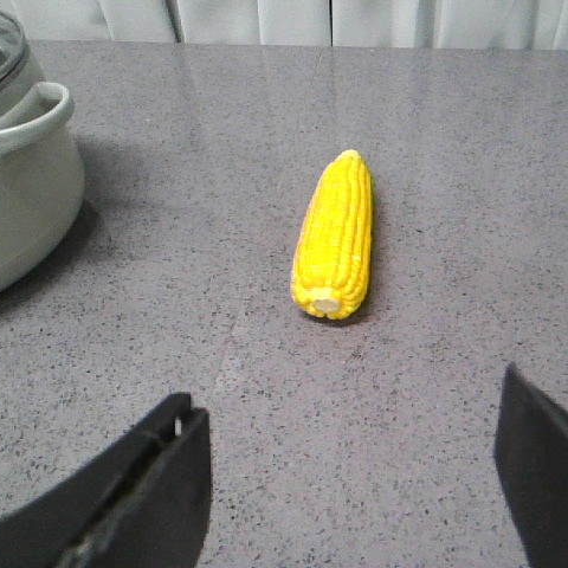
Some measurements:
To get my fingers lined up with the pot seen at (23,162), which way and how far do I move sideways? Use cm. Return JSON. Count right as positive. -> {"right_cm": -20.5}
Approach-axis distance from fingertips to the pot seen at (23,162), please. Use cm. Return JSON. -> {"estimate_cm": 27.4}
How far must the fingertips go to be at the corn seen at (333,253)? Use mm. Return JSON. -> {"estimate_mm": 262}
